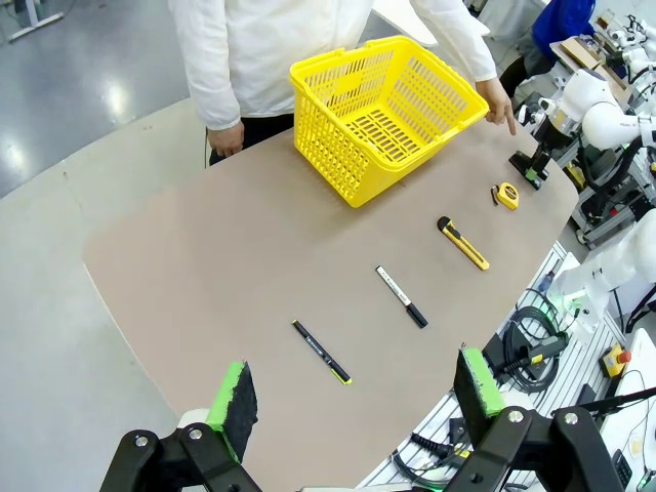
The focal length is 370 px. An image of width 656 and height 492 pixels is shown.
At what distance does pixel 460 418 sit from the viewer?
74.4cm

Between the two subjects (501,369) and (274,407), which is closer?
(274,407)

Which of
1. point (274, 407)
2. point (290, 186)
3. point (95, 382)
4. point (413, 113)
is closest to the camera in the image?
point (274, 407)

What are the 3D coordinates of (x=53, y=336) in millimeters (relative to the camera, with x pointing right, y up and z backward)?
(-1152, -298, -1195)

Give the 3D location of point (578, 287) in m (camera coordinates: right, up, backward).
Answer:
(0.704, -0.067, -0.906)

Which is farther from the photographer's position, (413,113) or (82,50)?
(82,50)

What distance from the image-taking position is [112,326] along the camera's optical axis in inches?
50.92

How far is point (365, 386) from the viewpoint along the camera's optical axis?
1.912 feet

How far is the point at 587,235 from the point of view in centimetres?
208.2

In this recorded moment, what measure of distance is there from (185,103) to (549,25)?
2239 mm

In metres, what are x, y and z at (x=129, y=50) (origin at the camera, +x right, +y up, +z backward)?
(-1.335, 1.394, -1.875)

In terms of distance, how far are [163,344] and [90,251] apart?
21.2 centimetres

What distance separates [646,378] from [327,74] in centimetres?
131.5

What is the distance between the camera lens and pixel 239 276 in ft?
1.965

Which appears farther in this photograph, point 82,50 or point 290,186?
point 82,50

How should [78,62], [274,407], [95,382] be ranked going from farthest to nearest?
[78,62]
[95,382]
[274,407]

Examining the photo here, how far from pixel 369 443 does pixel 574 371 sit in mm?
732

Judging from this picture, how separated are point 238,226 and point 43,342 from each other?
122.5 centimetres

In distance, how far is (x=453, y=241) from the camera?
744 mm

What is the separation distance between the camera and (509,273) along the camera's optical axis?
763mm

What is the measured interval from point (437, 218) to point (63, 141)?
190.6 centimetres

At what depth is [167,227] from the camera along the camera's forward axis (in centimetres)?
59.5

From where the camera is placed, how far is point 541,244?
32.82 inches
